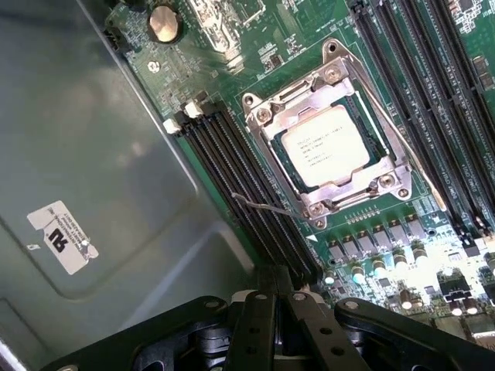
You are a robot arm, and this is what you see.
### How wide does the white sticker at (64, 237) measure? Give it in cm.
1.5 centimeters.

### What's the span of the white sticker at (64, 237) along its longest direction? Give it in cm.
3.0 centimeters.

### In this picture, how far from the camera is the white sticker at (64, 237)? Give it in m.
0.130 meters.

